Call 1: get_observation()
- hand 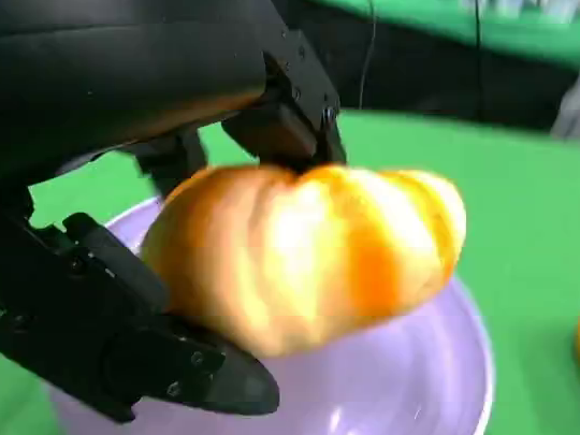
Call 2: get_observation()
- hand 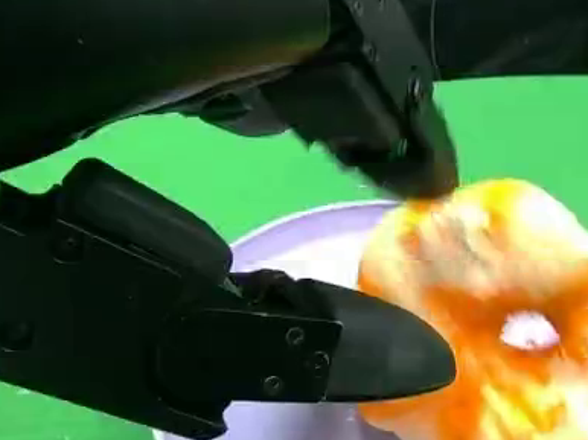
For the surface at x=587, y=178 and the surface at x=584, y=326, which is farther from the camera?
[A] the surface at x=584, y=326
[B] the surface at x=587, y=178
B
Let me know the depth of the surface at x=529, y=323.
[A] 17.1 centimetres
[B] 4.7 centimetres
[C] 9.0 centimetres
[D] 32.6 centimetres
A
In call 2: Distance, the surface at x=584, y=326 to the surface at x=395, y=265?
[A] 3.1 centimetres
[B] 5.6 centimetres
B
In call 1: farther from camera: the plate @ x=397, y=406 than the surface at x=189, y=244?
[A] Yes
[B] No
A
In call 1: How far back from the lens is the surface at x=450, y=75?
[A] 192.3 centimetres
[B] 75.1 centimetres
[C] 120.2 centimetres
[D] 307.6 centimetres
B
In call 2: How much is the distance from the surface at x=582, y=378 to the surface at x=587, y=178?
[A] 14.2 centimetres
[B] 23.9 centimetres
B
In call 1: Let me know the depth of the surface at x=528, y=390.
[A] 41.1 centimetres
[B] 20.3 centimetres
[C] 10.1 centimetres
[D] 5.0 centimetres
B
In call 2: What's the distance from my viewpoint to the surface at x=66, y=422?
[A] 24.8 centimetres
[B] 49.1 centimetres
A
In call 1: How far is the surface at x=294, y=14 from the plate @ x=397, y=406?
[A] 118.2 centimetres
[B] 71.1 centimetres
B
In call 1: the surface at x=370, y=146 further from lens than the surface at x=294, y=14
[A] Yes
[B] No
B
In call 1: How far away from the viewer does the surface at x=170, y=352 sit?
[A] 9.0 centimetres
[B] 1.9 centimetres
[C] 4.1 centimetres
A
